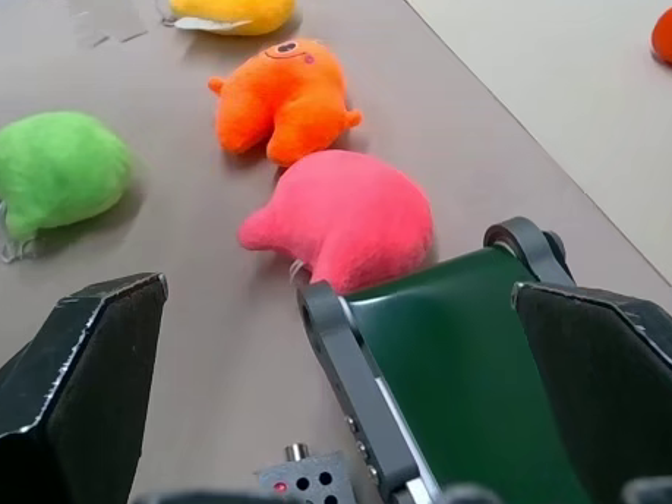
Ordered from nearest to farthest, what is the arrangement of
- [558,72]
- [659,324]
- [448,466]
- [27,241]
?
[659,324] → [448,466] → [27,241] → [558,72]

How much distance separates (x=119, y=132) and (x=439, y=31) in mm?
273

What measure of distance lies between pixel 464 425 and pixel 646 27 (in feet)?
1.37

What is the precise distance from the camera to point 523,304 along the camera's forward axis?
105 millimetres

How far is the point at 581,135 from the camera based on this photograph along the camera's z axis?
0.41 metres

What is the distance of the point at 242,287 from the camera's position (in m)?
0.33

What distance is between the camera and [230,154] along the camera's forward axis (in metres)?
0.40

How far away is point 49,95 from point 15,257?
0.523ft

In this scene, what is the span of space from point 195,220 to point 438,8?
0.30 m

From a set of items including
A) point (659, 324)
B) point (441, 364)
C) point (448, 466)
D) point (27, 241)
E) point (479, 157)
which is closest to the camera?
point (659, 324)

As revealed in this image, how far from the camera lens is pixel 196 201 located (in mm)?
371

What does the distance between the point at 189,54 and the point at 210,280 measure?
0.23 metres

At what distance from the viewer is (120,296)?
80 millimetres

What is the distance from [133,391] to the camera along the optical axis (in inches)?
3.14

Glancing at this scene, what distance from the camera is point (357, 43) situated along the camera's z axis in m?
0.48

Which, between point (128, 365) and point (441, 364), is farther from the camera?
point (441, 364)

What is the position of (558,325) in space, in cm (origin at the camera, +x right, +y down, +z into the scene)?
(3.4, 1.1, 9.2)

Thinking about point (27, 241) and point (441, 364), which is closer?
point (441, 364)

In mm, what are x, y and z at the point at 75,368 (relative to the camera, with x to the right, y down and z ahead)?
(-29, 13, 62)

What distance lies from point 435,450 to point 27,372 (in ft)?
0.58

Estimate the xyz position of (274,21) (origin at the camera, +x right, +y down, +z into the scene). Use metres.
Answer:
(-0.050, -0.187, 0.470)

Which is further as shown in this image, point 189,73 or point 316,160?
point 189,73

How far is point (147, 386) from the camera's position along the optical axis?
0.289 feet
